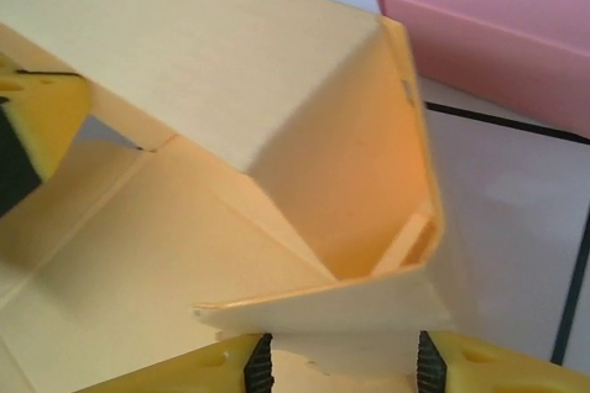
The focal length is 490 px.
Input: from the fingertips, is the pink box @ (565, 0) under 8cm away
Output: no
